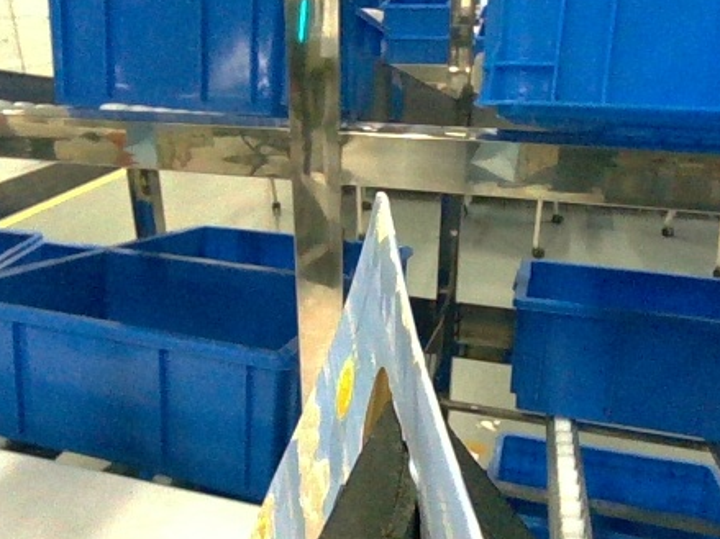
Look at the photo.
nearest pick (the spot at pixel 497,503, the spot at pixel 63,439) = The spot at pixel 497,503
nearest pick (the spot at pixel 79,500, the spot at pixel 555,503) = The spot at pixel 79,500
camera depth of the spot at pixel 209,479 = 69.8 centimeters
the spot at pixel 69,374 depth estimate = 72.1 centimeters
